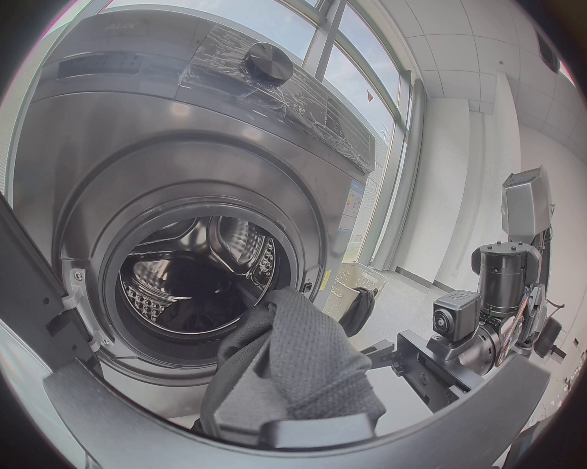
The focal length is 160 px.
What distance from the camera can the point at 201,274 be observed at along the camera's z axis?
0.487 meters

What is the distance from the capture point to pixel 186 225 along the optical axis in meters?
0.395

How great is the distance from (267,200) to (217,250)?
1.174 ft

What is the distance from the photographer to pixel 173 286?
1.433ft

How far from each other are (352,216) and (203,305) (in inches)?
19.08

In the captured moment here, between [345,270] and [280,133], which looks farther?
[345,270]

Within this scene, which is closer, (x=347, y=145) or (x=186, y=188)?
(x=186, y=188)

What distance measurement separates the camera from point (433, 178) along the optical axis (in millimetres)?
1652

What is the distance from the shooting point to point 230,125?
0.474 feet

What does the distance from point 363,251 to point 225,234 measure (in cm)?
189.4

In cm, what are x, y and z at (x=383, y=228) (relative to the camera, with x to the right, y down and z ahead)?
(117.9, -7.1, 189.6)

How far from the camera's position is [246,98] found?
0.137m

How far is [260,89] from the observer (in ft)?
0.453

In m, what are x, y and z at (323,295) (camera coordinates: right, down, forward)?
(0.079, 0.158, 0.392)

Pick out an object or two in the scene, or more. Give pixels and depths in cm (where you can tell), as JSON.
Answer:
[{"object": "basket", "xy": [349, 281], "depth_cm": 99.7}, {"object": "cloth", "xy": [305, 360]}, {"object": "drum", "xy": [202, 275], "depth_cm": 49.3}]

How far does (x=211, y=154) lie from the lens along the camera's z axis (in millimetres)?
150

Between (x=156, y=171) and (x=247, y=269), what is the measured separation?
517 mm

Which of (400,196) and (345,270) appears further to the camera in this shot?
(400,196)
